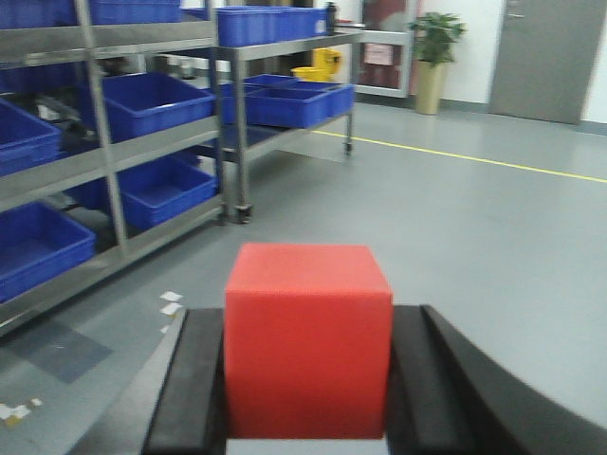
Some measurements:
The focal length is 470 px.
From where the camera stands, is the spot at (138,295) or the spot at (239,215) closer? the spot at (138,295)
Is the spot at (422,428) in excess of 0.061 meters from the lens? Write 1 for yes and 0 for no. 1
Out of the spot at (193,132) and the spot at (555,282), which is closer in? the spot at (555,282)
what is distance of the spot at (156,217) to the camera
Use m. 2.17 meters
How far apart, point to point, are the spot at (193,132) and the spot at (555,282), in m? 1.73 meters
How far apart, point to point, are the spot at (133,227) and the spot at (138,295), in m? 0.37 meters
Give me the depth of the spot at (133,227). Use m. 2.20 meters
